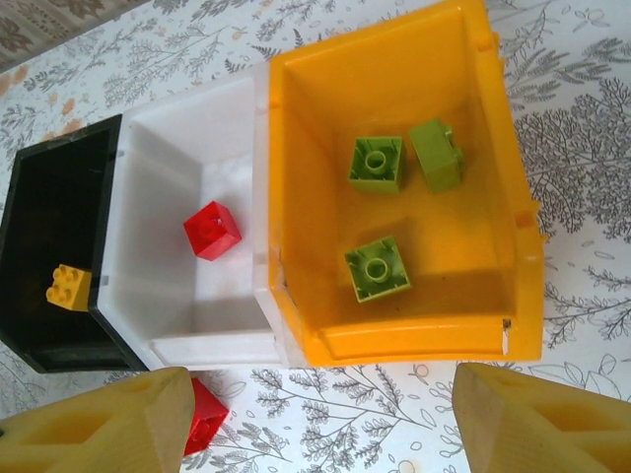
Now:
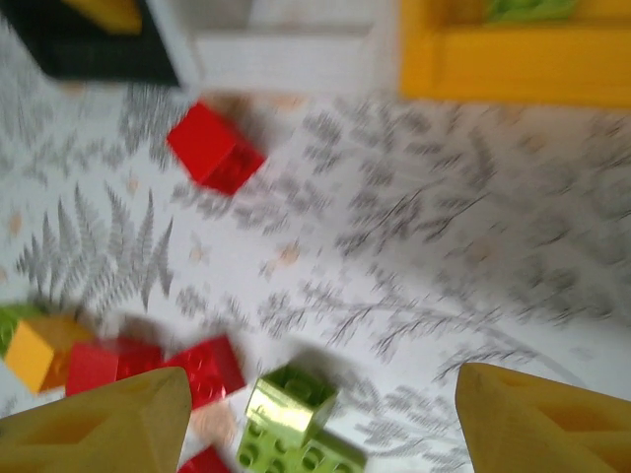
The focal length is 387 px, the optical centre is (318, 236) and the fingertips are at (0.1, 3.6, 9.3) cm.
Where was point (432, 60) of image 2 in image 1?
[323, 348]
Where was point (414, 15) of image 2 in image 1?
[300, 326]
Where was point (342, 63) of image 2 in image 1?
[266, 350]
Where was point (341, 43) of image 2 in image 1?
[260, 339]
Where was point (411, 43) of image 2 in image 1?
[305, 340]
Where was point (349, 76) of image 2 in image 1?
[272, 357]
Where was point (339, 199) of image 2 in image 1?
[292, 438]
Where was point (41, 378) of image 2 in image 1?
out of view
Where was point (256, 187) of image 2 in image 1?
[225, 436]
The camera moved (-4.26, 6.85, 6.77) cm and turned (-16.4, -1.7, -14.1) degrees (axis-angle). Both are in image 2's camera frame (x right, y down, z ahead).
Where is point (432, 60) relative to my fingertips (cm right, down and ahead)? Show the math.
Same point in image 1: (323, 348)
Lens distortion: small
Without the rotation = (323, 348) rotated by (16.4, 1.7, 14.1) degrees = (321, 235)
Shift in y = 235 − 60 = 175 px
Pixels from centre = 235 − 236 = -1 px
Depth = (focal length × move down − pixels from centre × move ahead) ÷ shift = (387 × 6.85 − (-1) × 6.77) ÷ 175 = (2650.95 − (-6.77)) ÷ 175 = 2657.72 ÷ 175 = 15.2 cm
Right of the camera = (x − centre x) × depth ÷ focal length = (432 − 318) × 15.2 ÷ 387 = 4.5 cm
Down from the camera = (y − centre y) × depth ÷ focal length = (60 − 236) × 15.2 ÷ 387 = -6.9 cm
From the fingertips = (right, down, depth) − fingertips = (4.5, -6.9, 15.2) − (0.1, 3.6, 9.3) = (4.4, -10.5, 5.9) cm
Would the fingertips close on that exact spot? no
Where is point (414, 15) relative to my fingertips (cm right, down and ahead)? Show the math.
Same point in image 1: (300, 326)
Lens distortion: small
Without the rotation = (300, 326) rotated by (16.4, 1.7, 14.1) degrees = (304, 209)
Shift in y = 209 − 15 = 194 px
Pixels from centre = 209 − 236 = -27 px
Depth = (focal length × move down − pixels from centre × move ahead) ÷ shift = (387 × 6.85 − (-27) × 6.77) ÷ 194 = (2650.95 − (-182.79)) ÷ 194 = 2833.74 ÷ 194 = 14.6 cm
Right of the camera ≈ 3.7 cm
Down from the camera ≈ -8.5 cm
From the fingertips = (right, down, depth) − fingertips = (3.7, -8.5, 14.6) − (0.1, 3.6, 9.3) = (3.6, -12.1, 5.3) cm
Would the fingertips close on that exact spot? no
